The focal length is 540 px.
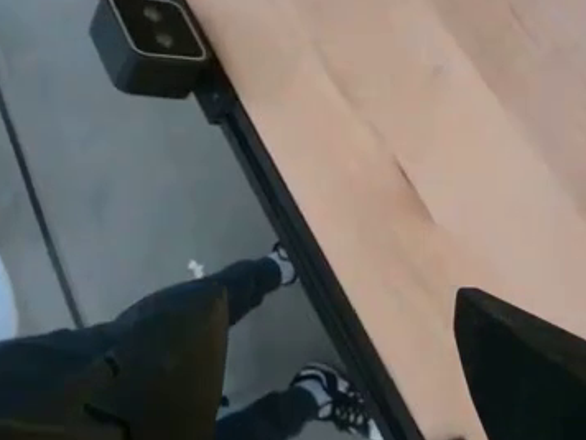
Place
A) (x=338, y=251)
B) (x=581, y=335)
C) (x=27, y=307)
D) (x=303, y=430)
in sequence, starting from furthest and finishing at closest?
(x=27, y=307)
(x=303, y=430)
(x=338, y=251)
(x=581, y=335)

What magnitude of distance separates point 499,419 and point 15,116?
8.325ft

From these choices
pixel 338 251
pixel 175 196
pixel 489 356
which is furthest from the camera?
pixel 175 196

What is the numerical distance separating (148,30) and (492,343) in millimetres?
231

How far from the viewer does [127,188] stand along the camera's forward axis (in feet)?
5.75

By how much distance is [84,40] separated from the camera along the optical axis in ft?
6.10

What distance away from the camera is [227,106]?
283 mm

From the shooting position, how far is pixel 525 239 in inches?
7.53

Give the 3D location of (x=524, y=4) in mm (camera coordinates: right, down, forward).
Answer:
(81, -76, 185)

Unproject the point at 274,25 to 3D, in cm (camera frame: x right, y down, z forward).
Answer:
(-0.9, -9.5, 26.0)

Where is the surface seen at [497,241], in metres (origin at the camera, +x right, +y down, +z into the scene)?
(0.076, 0.008, 0.198)

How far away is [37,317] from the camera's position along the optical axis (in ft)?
7.54

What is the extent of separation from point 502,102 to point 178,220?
4.807 ft

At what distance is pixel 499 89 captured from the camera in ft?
0.63

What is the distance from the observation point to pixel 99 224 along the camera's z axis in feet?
6.20

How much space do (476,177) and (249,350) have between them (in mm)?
1281

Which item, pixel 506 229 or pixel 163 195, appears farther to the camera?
pixel 163 195

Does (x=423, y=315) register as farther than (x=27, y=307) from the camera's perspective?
No

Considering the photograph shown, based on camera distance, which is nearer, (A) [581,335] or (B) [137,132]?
(A) [581,335]

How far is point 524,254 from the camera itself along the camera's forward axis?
192mm

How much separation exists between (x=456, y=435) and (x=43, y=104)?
7.261 ft

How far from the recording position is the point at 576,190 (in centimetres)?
17.9

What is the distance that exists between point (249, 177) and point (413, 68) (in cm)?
10.4
